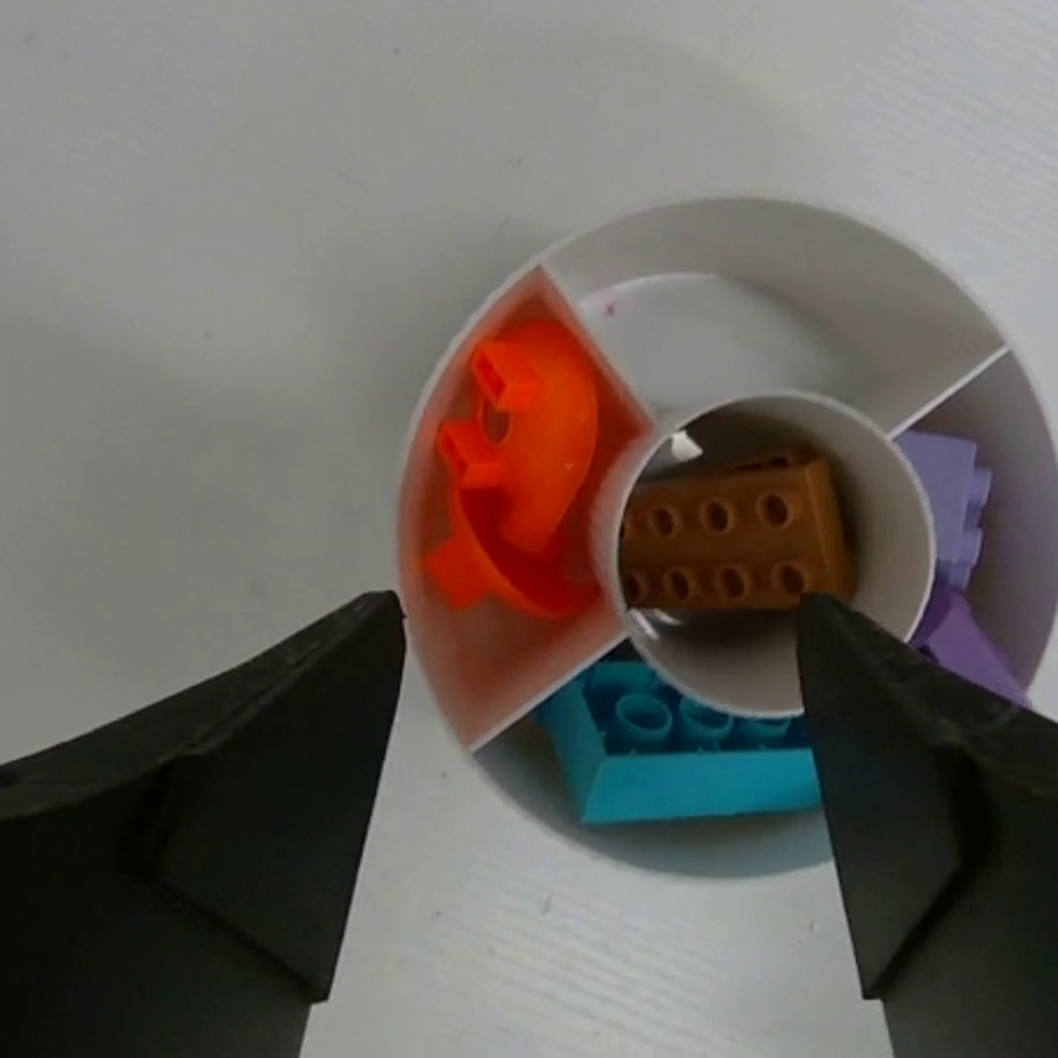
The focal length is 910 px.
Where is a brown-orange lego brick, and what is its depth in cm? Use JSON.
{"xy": [749, 535], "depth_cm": 20.9}
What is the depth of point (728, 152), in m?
0.286
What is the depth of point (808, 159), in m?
0.288
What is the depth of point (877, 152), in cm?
29.1
